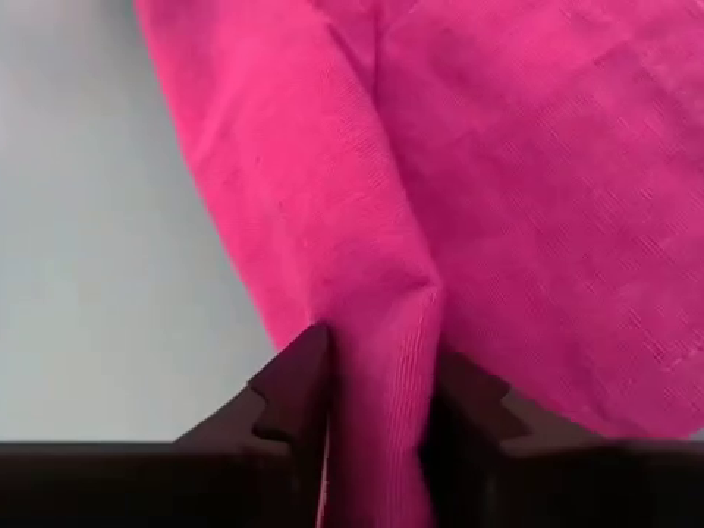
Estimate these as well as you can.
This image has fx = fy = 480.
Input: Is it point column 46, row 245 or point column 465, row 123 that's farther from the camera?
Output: The more distant is point column 46, row 245.
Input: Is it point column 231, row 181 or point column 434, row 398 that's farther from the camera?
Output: The more distant is point column 231, row 181.
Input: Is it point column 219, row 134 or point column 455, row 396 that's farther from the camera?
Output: The more distant is point column 219, row 134.
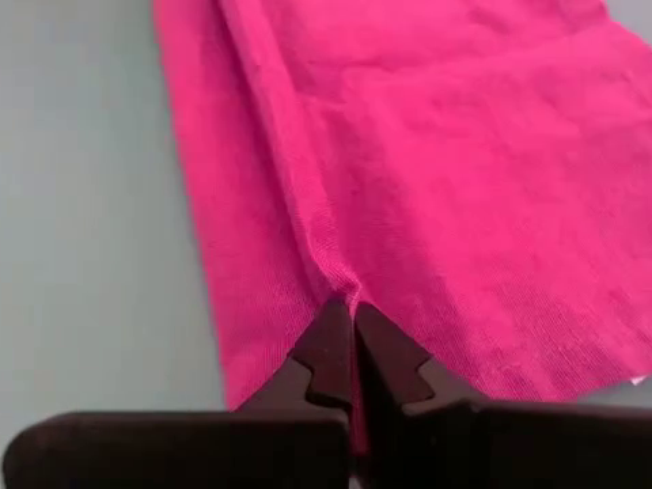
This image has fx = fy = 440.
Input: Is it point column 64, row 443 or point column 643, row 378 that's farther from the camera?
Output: The more distant is point column 643, row 378.
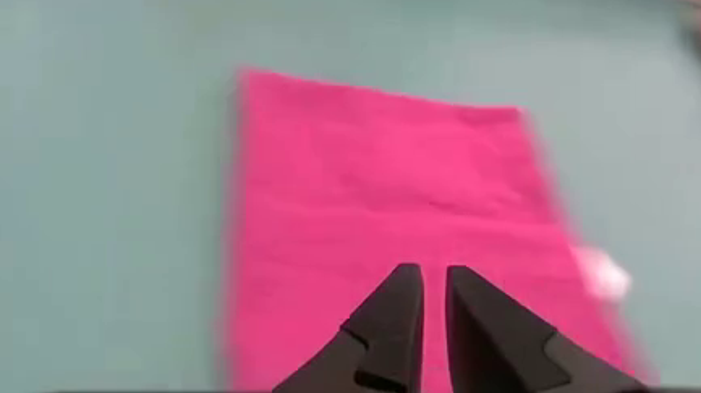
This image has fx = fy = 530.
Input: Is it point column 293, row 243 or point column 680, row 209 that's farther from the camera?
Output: The more distant is point column 680, row 209.
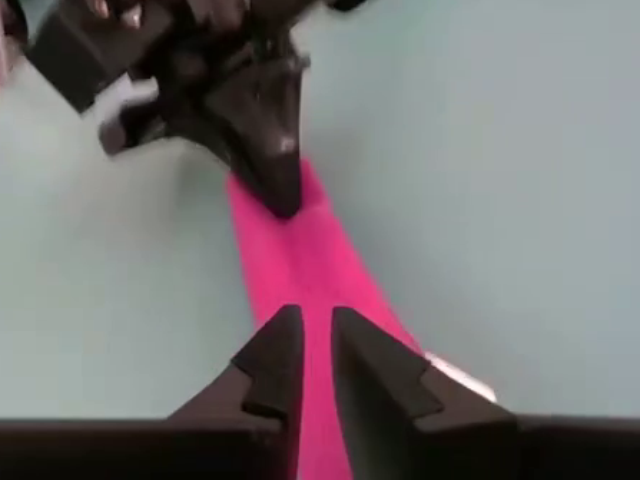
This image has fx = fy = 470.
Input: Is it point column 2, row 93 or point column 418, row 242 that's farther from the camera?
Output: The more distant is point column 2, row 93.
